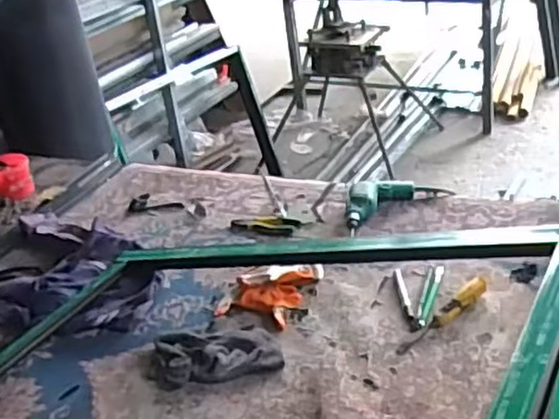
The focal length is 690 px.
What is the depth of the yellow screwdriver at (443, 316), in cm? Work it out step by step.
Edges: (400, 354), (484, 275)
Physical size across the view ≈ 19.7 cm
Apparent size = √((484 − 400)² + (354 − 275)²) = 115 px
Depth = focal length × physical size / apparent size = 690 × 19.7 / 115 = 118.2 cm
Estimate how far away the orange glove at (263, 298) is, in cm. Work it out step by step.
Edges: (214, 314), (322, 267)
Physical size across the view ≈ 22.1 cm
Apparent size = √((322 − 214)² + (314 − 267)²) = 118 px
Depth = focal length × physical size / apparent size = 690 × 22.1 / 118 = 129.2 cm
